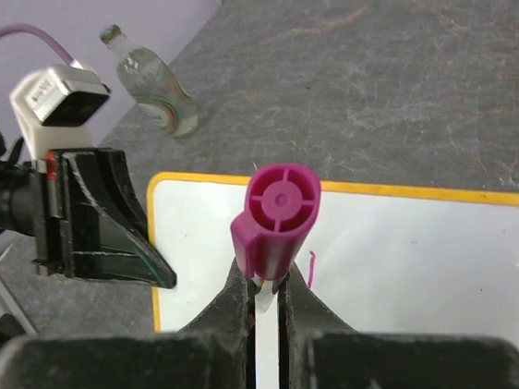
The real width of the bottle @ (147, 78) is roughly 6.6 cm.
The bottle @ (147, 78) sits 48.4 cm from the camera.
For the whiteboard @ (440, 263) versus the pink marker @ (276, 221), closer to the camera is the pink marker.
